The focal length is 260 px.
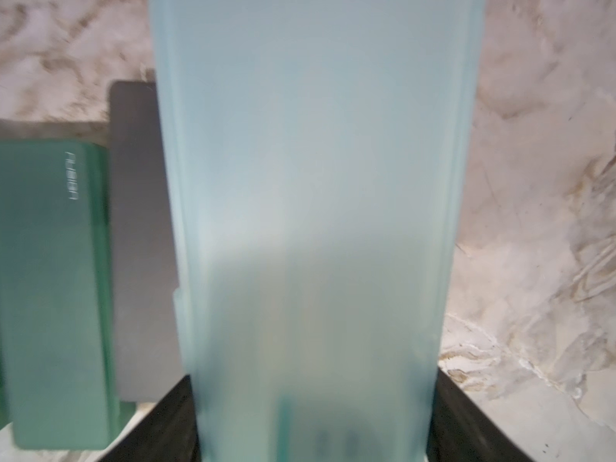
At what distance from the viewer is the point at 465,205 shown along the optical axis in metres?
0.187

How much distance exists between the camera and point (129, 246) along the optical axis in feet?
0.553

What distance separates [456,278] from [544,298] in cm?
6.9

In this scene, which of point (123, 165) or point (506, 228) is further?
point (506, 228)

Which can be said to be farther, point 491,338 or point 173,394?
point 491,338

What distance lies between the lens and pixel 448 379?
8.2 cm

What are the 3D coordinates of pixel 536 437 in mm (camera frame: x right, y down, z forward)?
(184, 154, 203)

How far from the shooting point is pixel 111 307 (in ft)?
0.578

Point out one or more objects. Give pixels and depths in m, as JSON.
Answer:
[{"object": "black case", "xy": [140, 240], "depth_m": 0.168}]

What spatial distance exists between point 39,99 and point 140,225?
0.397ft

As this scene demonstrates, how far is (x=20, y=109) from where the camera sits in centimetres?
19.0

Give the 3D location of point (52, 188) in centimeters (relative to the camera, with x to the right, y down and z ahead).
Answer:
(-16.0, -2.5, 16.8)

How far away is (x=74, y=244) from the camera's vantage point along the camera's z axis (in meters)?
0.171

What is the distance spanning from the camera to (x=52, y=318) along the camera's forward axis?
0.176m

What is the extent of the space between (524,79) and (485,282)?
0.452 feet

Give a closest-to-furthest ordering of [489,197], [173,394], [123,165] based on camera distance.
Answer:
[173,394]
[123,165]
[489,197]

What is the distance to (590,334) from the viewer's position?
0.193 metres

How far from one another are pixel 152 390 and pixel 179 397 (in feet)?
0.430
